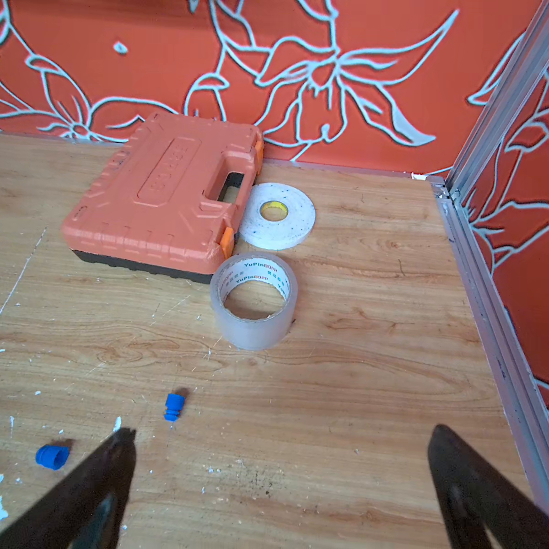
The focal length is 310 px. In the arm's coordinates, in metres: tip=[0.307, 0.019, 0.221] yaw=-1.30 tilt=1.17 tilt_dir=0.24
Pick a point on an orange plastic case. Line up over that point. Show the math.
Orange plastic case: at (151, 220)
Spot straight below the gripper: (266, 509)
Offset right in the image ≈ -0.152 m
Offset up in the image ≈ 0.257 m
Image right, in the arm's axes = (cos(yaw), sin(yaw)) = (cos(-1.30), sin(-1.30)) = (0.267, -0.964)
Image up, in the arm's axes = (-sin(yaw), cos(yaw)) = (0.964, 0.267)
Move = offset right × image right + offset up × image up = -0.152 × (0.267, -0.964) + 0.257 × (0.964, 0.267) = (0.207, 0.215) m
New position = tip + move = (0.307, 0.019) + (0.207, 0.215) = (0.514, 0.234) m
Distance to move = √(0.207² + 0.215²) = 0.298 m
Lined up before the move (within 0.02 m)? 0.298 ≥ 0.02, so no
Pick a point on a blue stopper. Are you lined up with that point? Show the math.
Blue stopper: at (53, 456)
Spot straight below the gripper: (266, 509)
Offset right in the image ≈ -0.180 m
Offset up in the image ≈ 0.030 m
Image right, in the arm's axes = (cos(yaw), sin(yaw)) = (cos(-1.30), sin(-1.30)) = (0.267, -0.964)
Image up, in the arm's axes = (-sin(yaw), cos(yaw)) = (0.964, 0.267)
Move = offset right × image right + offset up × image up = -0.180 × (0.267, -0.964) + 0.030 × (0.964, 0.267) = (-0.019, 0.182) m
New position = tip + move = (0.307, 0.019) + (-0.019, 0.182) = (0.288, 0.201) m
Distance to move = √((-0.019)² + 0.182²) = 0.183 m
Lined up (within 0.02 m)? 0.183 ≥ 0.02, so no
